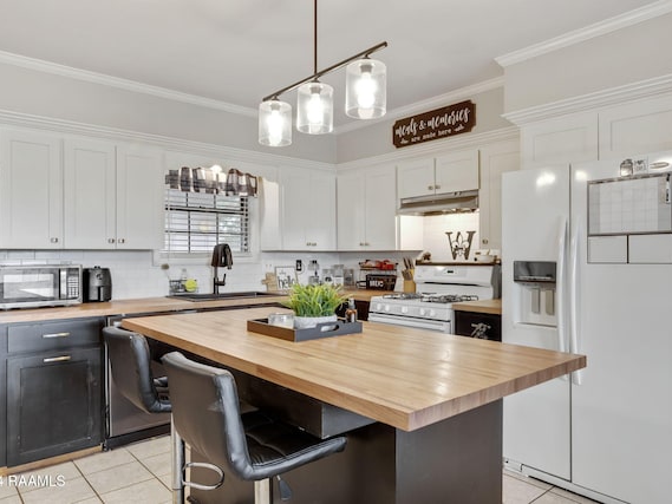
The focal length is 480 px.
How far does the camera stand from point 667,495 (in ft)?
7.56

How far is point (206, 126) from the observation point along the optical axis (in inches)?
169

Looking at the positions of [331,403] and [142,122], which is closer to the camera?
[331,403]

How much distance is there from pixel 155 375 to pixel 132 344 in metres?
1.45

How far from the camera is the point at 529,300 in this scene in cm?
288

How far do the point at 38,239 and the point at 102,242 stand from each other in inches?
15.9

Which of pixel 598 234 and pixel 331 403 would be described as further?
pixel 598 234

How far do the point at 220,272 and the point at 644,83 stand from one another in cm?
355

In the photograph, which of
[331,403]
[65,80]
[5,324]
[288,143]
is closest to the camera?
[331,403]

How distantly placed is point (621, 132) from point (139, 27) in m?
2.92

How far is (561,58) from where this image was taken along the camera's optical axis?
3.11 metres

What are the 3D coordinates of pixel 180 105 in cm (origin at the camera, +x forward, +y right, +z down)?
(413, -133, -125)

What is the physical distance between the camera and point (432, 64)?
349cm

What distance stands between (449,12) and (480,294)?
2.05 metres

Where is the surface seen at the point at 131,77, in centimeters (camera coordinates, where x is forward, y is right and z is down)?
(371, -156, -134)

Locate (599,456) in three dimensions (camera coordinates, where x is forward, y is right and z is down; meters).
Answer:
(2.52, 1.38, 1.07)

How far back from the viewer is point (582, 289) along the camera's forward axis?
8.54 ft

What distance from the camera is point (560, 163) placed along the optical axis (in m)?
3.05

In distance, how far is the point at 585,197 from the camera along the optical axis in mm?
2597

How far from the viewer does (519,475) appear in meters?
2.87

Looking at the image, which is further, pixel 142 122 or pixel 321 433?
pixel 142 122

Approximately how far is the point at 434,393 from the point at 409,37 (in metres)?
2.52

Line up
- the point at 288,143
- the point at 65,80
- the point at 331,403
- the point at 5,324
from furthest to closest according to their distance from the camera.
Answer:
1. the point at 65,80
2. the point at 5,324
3. the point at 288,143
4. the point at 331,403
